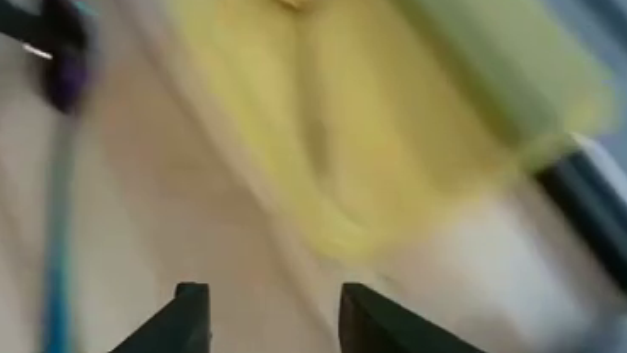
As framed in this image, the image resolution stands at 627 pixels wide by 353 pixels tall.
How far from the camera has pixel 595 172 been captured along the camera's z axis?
11.02 inches

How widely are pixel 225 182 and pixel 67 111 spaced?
0.290 feet

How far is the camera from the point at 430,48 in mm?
309

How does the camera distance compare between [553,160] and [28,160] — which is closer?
[28,160]

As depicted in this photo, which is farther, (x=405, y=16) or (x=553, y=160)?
(x=405, y=16)

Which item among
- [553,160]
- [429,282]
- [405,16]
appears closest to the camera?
[429,282]

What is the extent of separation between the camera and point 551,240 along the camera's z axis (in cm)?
27.6

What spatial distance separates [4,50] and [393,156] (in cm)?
20.9

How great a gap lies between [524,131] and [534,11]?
0.055 m

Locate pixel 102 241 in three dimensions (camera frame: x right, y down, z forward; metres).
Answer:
(-0.096, 0.030, 0.241)

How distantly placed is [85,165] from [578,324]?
0.238 m

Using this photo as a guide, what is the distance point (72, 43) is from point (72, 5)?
0.020 metres

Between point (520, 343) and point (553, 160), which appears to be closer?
point (520, 343)

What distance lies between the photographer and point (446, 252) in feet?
0.870

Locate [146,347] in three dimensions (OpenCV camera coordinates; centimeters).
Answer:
(-2.3, 2.3, 7.1)

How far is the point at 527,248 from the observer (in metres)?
0.272

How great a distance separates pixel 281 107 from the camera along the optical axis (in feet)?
0.930

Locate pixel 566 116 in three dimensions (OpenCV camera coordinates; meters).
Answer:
(0.104, -0.025, 0.249)

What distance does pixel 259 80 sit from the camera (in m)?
0.289

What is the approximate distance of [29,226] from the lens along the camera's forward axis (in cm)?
23.8

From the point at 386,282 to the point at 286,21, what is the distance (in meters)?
0.150

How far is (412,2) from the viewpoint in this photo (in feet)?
1.021

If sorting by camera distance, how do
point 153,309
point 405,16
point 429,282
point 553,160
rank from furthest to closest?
point 405,16
point 553,160
point 429,282
point 153,309
